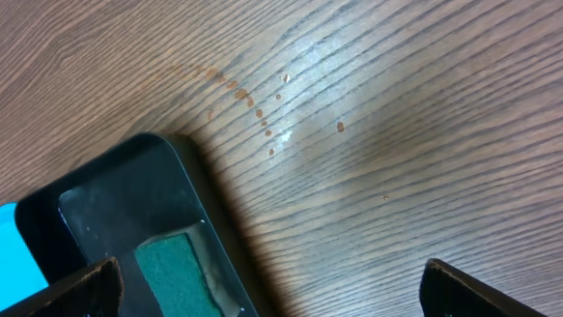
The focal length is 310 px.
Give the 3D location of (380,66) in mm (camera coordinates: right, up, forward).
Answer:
(68, 64, 220)

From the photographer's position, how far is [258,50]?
0.24 metres

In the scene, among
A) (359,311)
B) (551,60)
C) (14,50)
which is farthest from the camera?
(14,50)

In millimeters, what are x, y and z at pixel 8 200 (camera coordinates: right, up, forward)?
(-297, -46, 325)

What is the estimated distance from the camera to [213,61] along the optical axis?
24.5 cm

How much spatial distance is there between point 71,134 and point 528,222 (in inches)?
15.04

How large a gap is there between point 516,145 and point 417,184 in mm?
66

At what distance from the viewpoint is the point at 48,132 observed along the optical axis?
29.5cm

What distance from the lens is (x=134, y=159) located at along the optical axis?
0.906ft

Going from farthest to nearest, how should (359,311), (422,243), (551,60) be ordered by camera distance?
(359,311), (422,243), (551,60)

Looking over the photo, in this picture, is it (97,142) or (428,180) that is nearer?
(428,180)

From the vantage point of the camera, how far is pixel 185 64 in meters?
0.25

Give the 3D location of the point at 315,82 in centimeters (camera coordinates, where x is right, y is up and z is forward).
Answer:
(2.5, 5.6, 23.2)

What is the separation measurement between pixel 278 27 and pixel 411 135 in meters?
0.12

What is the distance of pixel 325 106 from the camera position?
0.23m

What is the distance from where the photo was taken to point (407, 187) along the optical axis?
233 mm

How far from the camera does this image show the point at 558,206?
214 millimetres

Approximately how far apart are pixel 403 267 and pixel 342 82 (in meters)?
0.15

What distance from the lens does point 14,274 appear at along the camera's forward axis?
34.5 centimetres

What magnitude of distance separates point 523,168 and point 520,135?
0.02 m

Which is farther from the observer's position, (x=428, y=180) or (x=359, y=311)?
(x=359, y=311)

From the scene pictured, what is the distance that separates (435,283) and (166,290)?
0.775 feet

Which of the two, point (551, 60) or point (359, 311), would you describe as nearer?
point (551, 60)
